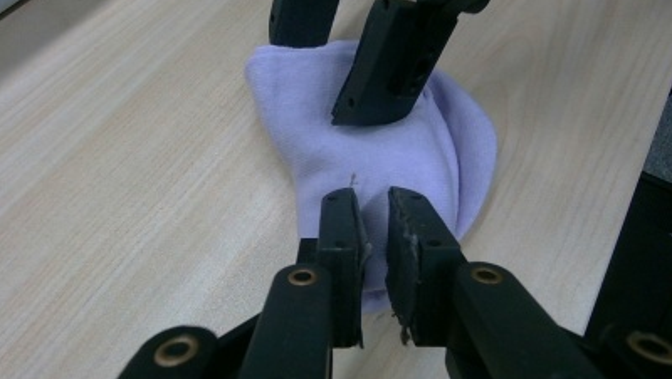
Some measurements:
Q1. Which sits in front relative to the camera, point (308, 145) or point (150, 64)?
A1. point (308, 145)

Q2. is point (88, 46) nearer to camera compared to point (488, 233)
True or false?
A2. false

Q3. Which has the larger distance to the camera, point (165, 312) or point (489, 104)?
A3. point (489, 104)

Q4. Camera-to-point (437, 91) range? Report lengths in millimetres. Just the number.
A4. 136

Q5. Based on this photo, what's the distance between point (308, 145) and point (489, 104)? Report lengths in millimetres. Just the number.
A5. 88

